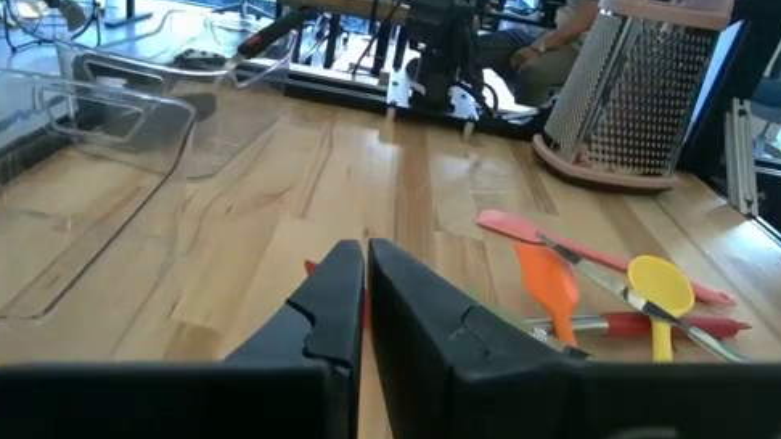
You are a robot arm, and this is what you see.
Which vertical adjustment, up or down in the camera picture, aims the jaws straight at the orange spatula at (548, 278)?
Down.
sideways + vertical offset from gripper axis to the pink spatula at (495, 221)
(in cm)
Right 15.6 cm, down 15.6 cm.
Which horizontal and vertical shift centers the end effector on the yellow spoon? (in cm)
Right 23.9 cm, down 14.8 cm.
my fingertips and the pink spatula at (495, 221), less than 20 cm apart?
No.
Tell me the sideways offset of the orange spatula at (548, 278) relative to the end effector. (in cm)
Right 14.9 cm.
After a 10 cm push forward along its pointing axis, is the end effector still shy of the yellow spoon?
Yes.
